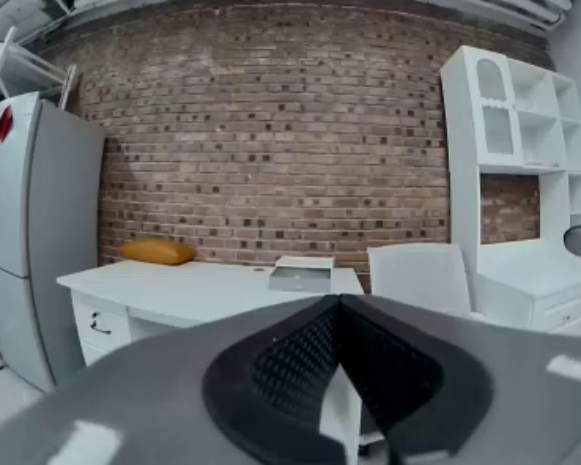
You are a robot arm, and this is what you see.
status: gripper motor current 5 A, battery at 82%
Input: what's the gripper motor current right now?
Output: 5 A
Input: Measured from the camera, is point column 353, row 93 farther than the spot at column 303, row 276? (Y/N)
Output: Y
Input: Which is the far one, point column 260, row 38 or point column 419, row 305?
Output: Point column 260, row 38
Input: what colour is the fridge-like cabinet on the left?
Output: it's a pale grey or silvery white.
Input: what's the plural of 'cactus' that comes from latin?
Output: cacti
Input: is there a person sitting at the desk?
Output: no, nobody is sitting there.
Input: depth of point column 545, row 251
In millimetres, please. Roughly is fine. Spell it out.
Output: Nine hundred seventy-one millimetres
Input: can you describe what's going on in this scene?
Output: it's a room with a brick wall at the back and a white desk in front of it, with an orange cushion-like item on top. there's a tall pale fridge-like unit on the left, and a white chair and shelving unit on the right. the dark gripper fills much of the bottom of the view.
